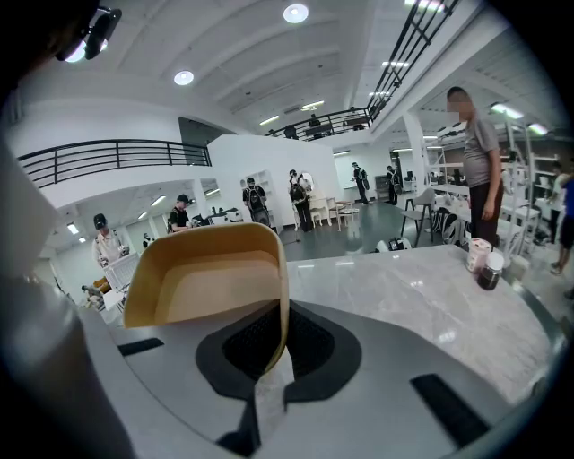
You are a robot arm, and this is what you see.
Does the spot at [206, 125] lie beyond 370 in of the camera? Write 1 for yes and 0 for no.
0
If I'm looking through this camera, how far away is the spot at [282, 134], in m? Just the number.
4.711
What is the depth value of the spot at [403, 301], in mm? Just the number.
296
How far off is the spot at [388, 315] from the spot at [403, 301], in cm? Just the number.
7.0
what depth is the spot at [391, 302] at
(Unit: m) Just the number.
0.313
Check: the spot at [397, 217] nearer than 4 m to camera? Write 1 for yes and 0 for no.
1
